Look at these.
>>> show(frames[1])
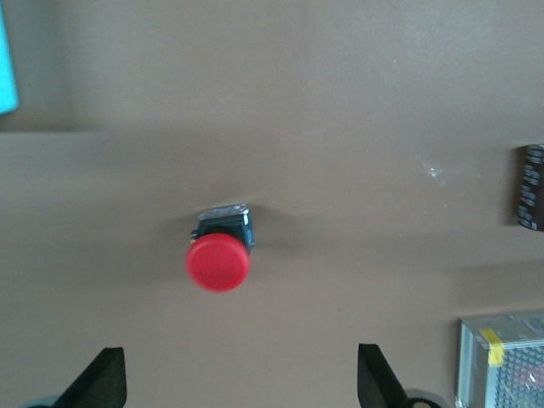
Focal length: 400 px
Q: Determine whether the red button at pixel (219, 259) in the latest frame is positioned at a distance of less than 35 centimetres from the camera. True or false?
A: True.
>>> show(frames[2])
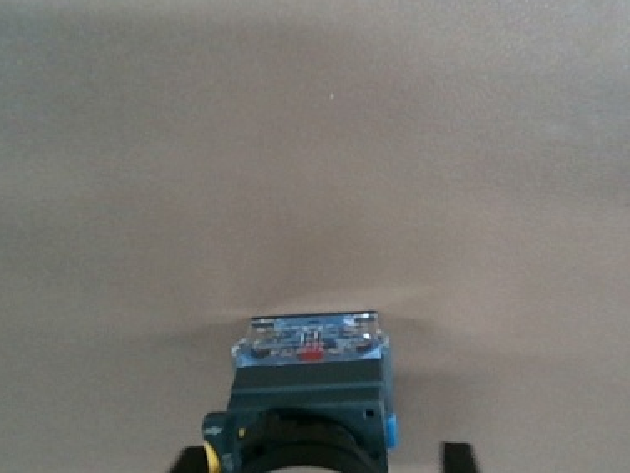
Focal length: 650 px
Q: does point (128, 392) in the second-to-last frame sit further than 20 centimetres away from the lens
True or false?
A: True.
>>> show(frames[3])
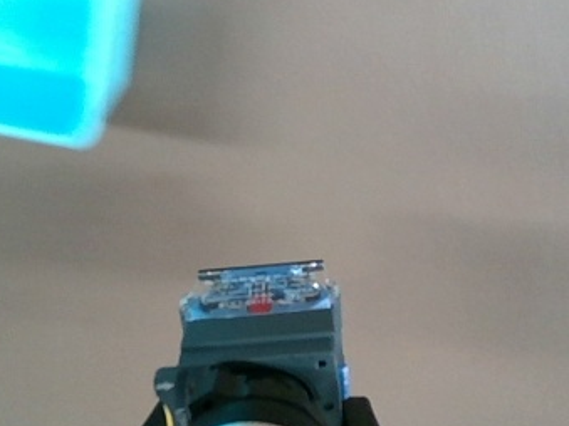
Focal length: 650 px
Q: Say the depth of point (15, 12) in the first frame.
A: Roughly 26.2 centimetres.
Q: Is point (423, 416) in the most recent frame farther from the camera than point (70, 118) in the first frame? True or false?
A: True.
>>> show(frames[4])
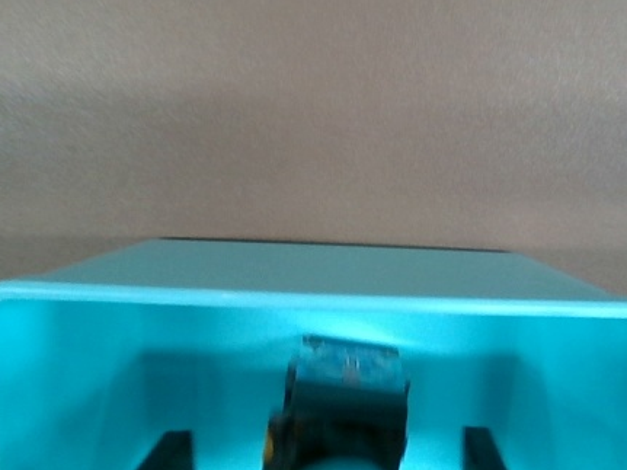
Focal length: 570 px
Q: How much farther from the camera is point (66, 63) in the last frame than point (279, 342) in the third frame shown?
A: 3.6 centimetres.
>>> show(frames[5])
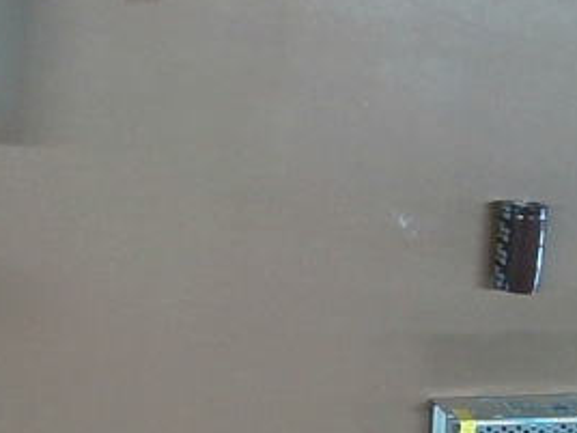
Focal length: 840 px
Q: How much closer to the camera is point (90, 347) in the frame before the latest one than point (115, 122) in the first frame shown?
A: 12.7 centimetres.
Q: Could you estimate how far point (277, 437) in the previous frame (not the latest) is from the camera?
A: Roughly 12.8 centimetres.
